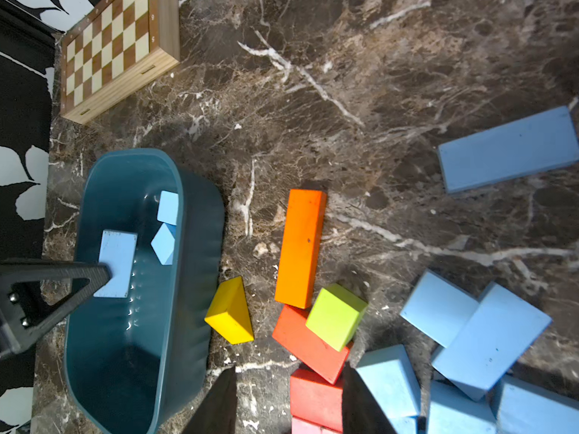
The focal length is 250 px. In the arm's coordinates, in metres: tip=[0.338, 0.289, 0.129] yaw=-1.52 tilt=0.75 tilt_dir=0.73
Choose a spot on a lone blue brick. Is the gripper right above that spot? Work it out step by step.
Lone blue brick: at (508, 148)
Spot straight below the gripper: (352, 326)
Gap right in the image: about 0.088 m
Gap up in the image: about 0.102 m
Image right, in the arm's axes = (cos(yaw), sin(yaw)) = (cos(-1.52), sin(-1.52)) = (0.051, -0.999)
Image up, in the arm's axes = (-sin(yaw), cos(yaw)) = (0.999, 0.051)
Move = gap right * image right + gap up * image up = 0.088 * (0.051, -0.999) + 0.102 * (0.999, 0.051) = (0.106, -0.083) m
Target = tip + move = (0.338, 0.289) + (0.106, -0.083) = (0.444, 0.206) m
Length of the move = sqrt(0.106^2 + (-0.083)^2) = 0.135 m
Lined up (within 0.02 m)? 0.135 >= 0.02, so no
